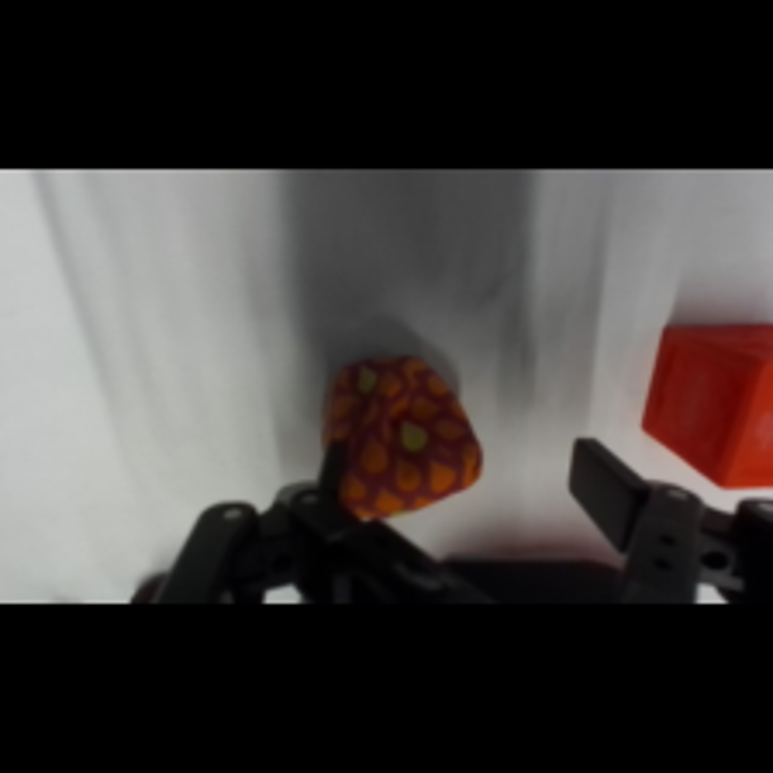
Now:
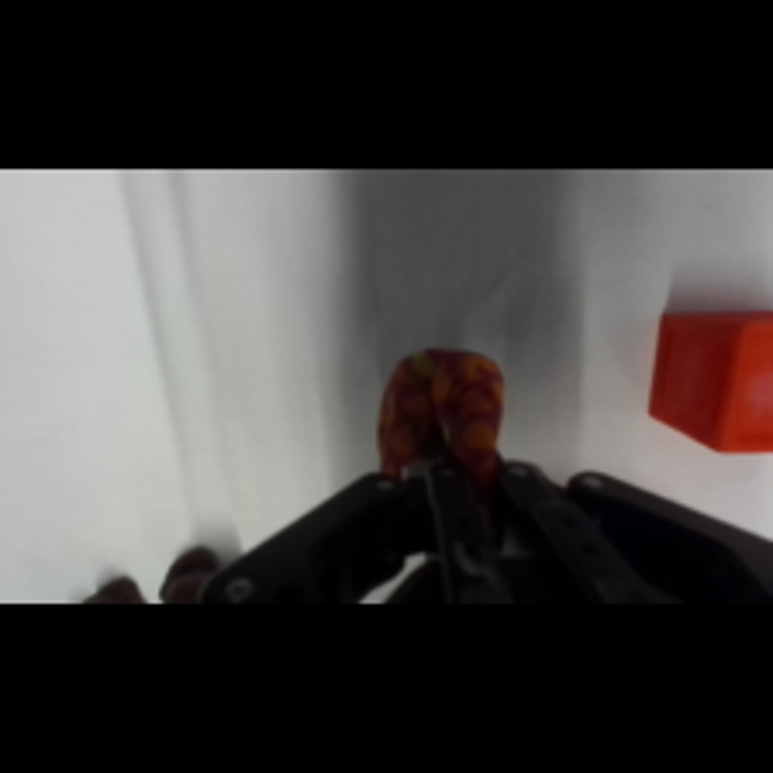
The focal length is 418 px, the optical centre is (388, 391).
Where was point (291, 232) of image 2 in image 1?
[249, 239]
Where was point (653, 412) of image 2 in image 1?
[647, 427]
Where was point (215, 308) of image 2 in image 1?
[162, 330]
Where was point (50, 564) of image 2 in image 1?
out of view
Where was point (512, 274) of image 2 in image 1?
[508, 286]
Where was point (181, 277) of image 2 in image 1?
[114, 294]
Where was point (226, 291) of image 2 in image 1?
[173, 310]
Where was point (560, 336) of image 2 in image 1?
[558, 353]
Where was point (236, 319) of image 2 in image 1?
[189, 342]
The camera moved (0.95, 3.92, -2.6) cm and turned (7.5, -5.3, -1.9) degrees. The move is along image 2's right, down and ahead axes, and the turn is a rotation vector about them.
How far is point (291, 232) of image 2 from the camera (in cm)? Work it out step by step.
In image 1: (249, 239)
Lens distortion: small
With the camera's turn undone = (249, 239) rotated by (-7.5, 5.3, 1.9) degrees = (299, 298)
Shift in y = 298 - 232 = 66 px
Pixels from centre = 298 - 391 = -93 px
Depth = (focal length * move down - pixels from centre * move ahead) / shift = (418 * 3.92 - (-93) * (-2.6)) / 66 = (1638.56 - 241.8) / 66 = 1396.76 / 66 = 21.2 cm
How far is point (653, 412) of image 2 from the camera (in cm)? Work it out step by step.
In image 1: (647, 427)
Lens distortion: small
With the camera's turn undone = (647, 427) rotated by (-7.5, 5.3, 1.9) degrees = (708, 498)
Shift in y = 498 - 412 = 86 px
Pixels from centre = 498 - 391 = 107 px
Depth = (focal length * move down - pixels from centre * move ahead) / shift = (418 * 3.92 - 107 * (-2.6)) / 86 = (1638.56 - (-278.2)) / 86 = 1916.76 / 86 = 22.3 cm
